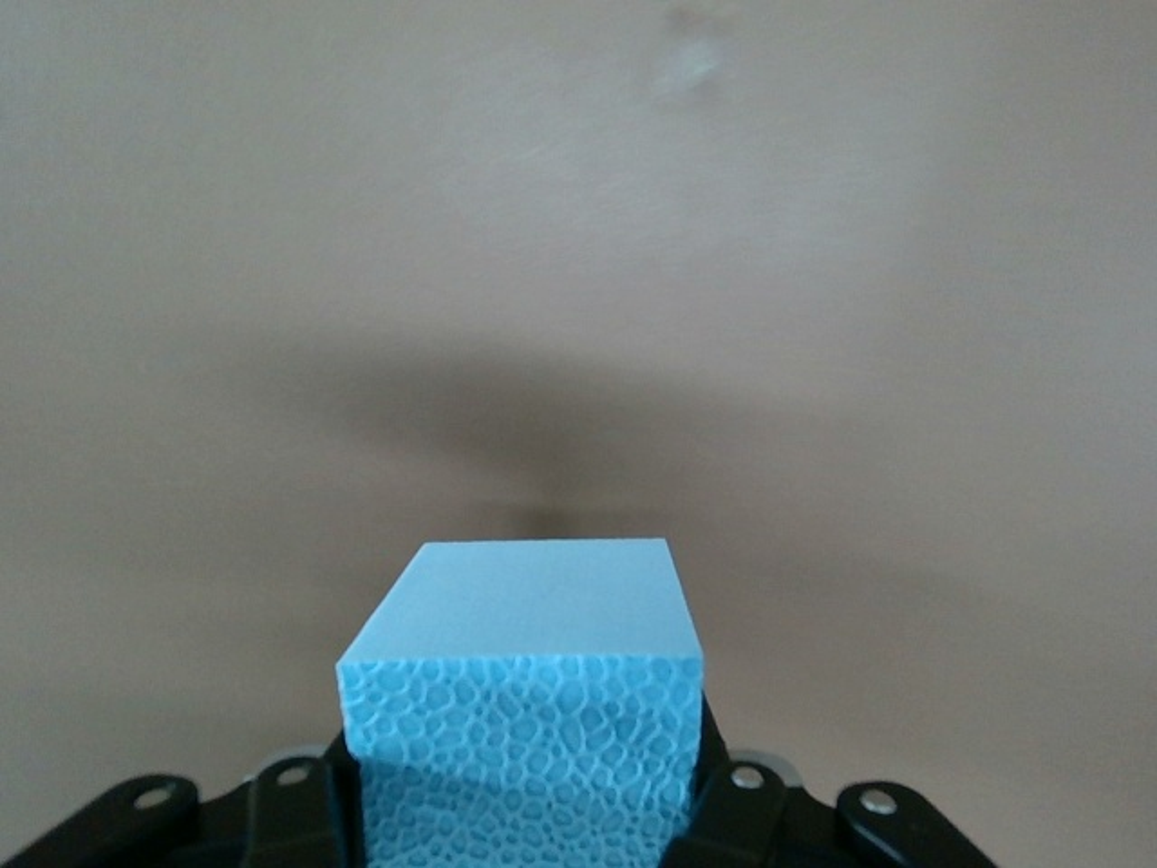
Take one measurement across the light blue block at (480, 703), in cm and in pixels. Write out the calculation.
Actual span ~ 5.9 cm
Edges: (342, 703), (698, 703)
Span in the image = 698 - 342 = 356 px
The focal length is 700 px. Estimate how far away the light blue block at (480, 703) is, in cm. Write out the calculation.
Distance from the camera = focal length * actual span / span in the image = 700 * 5.9 / 356 = 11.6 cm
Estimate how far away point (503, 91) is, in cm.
22.7
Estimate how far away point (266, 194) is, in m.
0.235
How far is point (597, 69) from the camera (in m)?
0.226
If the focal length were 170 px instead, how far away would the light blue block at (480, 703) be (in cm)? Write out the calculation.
Distance from the camera = focal length * actual span / span in the image = 170 * 5.9 / 356 = 2.8 cm
